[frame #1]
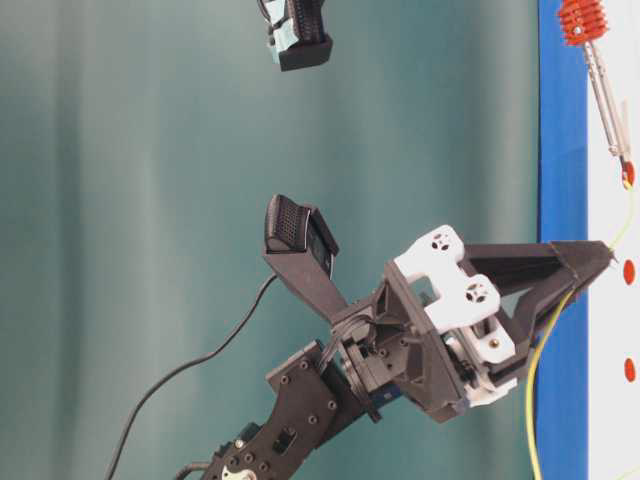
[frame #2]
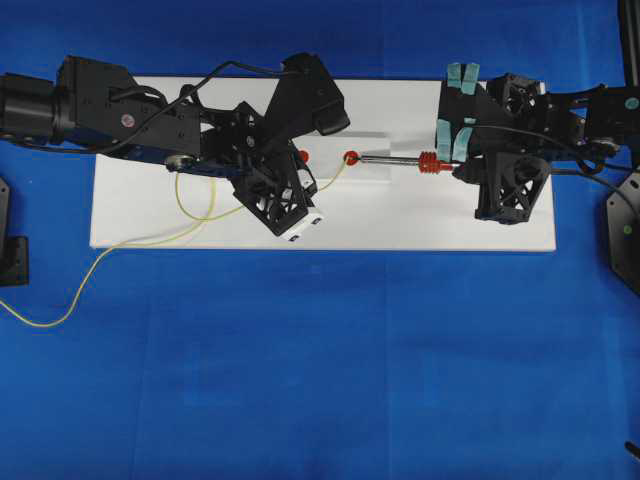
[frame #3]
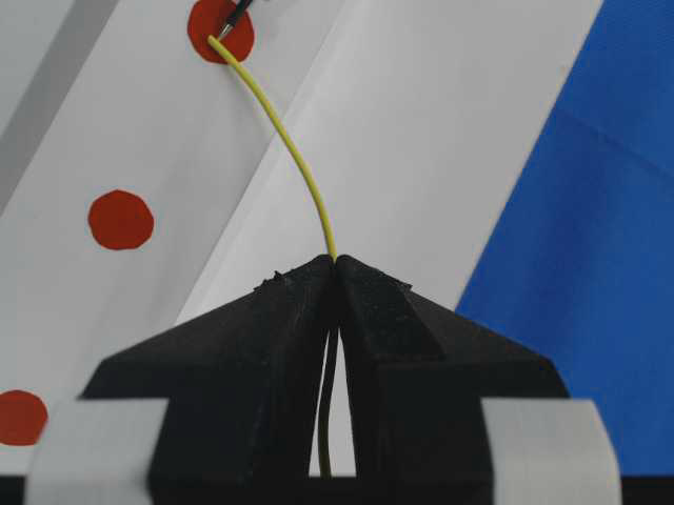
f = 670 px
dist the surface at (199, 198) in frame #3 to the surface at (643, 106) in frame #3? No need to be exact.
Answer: About 167 mm.
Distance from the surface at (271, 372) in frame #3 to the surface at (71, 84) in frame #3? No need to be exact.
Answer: About 141 mm.
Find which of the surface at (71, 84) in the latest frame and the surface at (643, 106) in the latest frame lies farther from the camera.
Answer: The surface at (643, 106) in the latest frame.
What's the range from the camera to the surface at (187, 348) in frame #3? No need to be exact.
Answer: About 70 mm.
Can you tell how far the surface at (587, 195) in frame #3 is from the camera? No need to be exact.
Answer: About 243 mm.
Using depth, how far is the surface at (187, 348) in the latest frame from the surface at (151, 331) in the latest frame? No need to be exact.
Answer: About 121 mm.
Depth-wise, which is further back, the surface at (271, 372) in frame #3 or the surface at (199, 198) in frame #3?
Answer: The surface at (199, 198) in frame #3.
